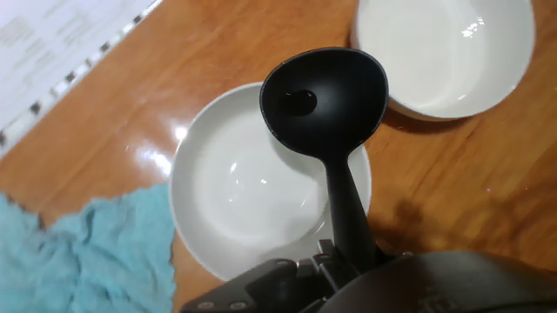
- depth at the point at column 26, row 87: 16.1 inches.
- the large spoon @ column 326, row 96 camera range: 9.3 inches.
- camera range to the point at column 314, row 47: 17.6 inches.
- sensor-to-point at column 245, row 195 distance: 16.4 inches.
